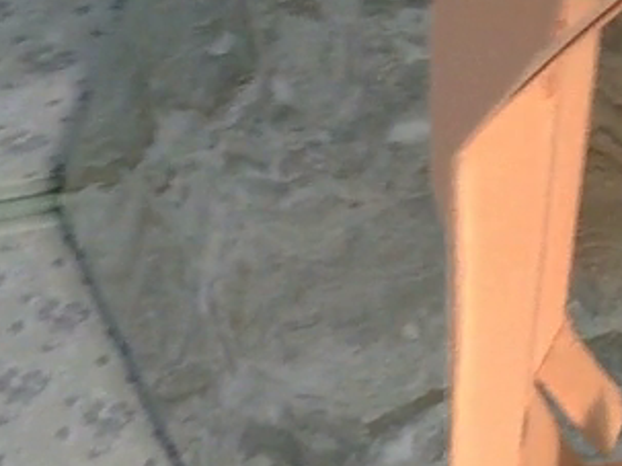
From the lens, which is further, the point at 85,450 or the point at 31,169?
the point at 31,169

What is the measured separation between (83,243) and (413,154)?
1.535ft

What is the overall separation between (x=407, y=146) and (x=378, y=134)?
0.073 feet

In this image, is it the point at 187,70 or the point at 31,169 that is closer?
the point at 187,70

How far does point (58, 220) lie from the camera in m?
0.866

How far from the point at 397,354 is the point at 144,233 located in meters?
0.305

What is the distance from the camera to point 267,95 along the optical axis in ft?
1.722

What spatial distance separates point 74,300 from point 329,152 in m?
0.443

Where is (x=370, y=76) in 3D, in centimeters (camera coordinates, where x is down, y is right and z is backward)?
(-8.5, 3.3, -44.9)

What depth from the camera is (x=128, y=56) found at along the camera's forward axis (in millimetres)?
658

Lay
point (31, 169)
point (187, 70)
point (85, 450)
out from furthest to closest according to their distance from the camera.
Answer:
point (31, 169), point (85, 450), point (187, 70)

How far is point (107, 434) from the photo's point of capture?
76.8 cm

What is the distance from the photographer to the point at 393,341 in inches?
18.65

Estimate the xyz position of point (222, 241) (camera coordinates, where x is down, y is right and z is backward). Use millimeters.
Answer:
(7, -65, -602)

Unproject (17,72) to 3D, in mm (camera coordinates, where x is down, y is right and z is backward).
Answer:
(-132, -245, -697)

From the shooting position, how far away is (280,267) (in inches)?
21.69

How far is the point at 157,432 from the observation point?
2.567ft

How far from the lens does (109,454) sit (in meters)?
0.758

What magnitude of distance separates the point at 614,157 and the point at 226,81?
29.3cm

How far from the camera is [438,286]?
0.438 meters

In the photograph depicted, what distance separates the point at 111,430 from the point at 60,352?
0.093 meters

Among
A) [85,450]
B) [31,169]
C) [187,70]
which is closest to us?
[187,70]
